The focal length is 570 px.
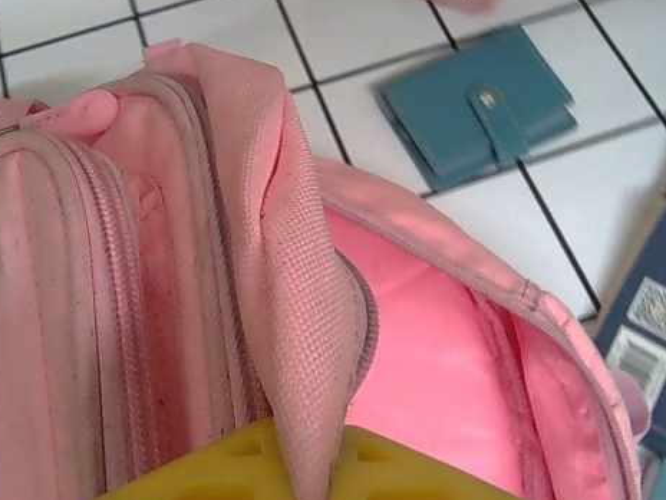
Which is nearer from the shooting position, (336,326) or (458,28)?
(336,326)

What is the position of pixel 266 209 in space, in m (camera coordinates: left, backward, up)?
(0.011, -0.091, 0.007)

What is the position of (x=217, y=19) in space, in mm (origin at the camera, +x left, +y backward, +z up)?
(82, -396, 163)

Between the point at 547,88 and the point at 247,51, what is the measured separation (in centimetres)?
19.7

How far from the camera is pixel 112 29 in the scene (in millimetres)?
391

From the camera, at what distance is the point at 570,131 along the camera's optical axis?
366 mm

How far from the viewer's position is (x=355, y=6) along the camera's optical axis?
0.40m

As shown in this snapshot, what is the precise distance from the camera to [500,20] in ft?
1.30

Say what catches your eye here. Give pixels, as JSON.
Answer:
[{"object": "student bag", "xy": [128, 329]}]

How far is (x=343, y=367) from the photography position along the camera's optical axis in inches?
3.19

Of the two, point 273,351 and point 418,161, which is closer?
point 273,351

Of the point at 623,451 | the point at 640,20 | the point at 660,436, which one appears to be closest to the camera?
the point at 623,451

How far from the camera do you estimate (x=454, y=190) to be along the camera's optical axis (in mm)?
351

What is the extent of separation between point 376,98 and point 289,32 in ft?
0.27

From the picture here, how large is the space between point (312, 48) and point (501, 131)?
0.14 metres

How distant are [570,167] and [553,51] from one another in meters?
0.09

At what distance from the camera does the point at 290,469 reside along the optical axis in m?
0.07

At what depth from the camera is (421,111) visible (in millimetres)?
352
